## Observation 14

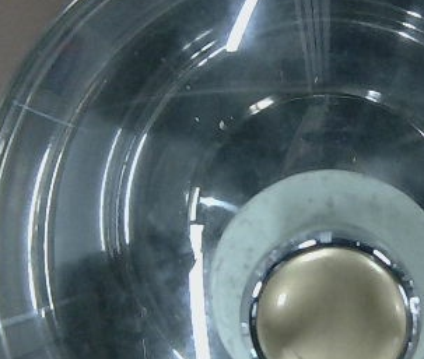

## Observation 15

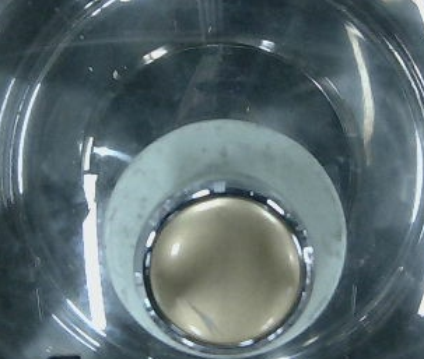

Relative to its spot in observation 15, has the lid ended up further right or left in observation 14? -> right
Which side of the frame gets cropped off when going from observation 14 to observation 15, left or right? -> left
